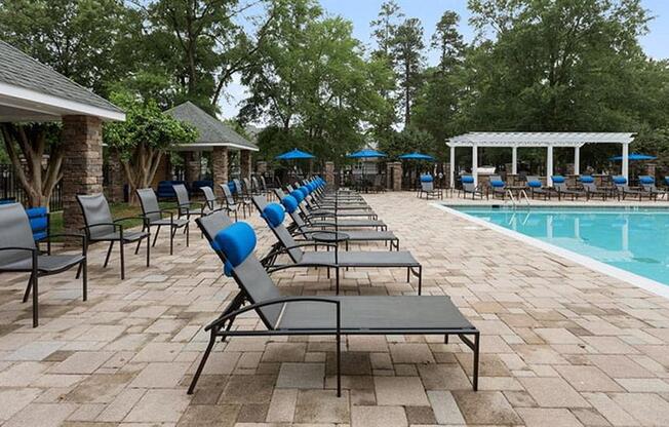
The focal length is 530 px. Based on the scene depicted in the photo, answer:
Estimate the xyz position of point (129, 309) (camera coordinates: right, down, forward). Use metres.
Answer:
(-1.77, 0.83, 4.57)

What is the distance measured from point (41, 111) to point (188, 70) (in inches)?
903

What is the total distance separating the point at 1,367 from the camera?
323 cm

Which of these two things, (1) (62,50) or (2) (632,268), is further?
(1) (62,50)

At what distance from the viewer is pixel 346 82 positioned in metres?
29.7

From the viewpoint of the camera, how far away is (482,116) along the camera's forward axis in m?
33.5

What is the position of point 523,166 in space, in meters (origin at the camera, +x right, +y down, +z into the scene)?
(13.11, -3.23, 36.59)

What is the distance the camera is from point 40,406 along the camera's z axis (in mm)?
2707

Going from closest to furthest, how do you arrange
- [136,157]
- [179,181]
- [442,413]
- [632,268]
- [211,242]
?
[442,413], [211,242], [632,268], [136,157], [179,181]

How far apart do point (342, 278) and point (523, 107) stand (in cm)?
2853

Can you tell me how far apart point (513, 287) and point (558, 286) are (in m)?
0.49

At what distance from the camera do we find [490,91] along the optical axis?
32656mm

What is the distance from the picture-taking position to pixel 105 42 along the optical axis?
29.9 metres

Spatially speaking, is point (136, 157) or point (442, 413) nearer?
point (442, 413)

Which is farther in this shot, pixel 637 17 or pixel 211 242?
pixel 637 17

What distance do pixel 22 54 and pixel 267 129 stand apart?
77.8 ft

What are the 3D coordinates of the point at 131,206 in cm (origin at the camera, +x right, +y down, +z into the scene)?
(-614, -20, 1602)

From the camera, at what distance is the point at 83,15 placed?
27.4 meters

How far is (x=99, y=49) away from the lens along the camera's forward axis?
30.0 metres

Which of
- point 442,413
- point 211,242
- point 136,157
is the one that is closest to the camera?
point 442,413

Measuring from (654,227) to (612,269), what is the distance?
24.8 feet

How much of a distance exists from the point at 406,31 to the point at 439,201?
1037 inches

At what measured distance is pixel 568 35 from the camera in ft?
98.6
